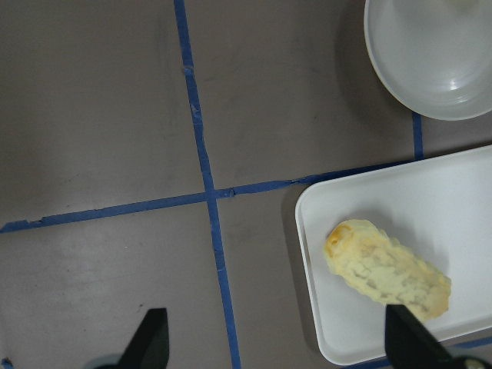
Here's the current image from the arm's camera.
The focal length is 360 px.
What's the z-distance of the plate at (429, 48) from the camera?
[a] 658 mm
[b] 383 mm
[b] 383 mm
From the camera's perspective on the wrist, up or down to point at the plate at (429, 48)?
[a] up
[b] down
[a] up
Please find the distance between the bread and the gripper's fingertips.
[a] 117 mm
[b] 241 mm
[b] 241 mm
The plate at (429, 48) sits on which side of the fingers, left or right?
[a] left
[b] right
[b] right
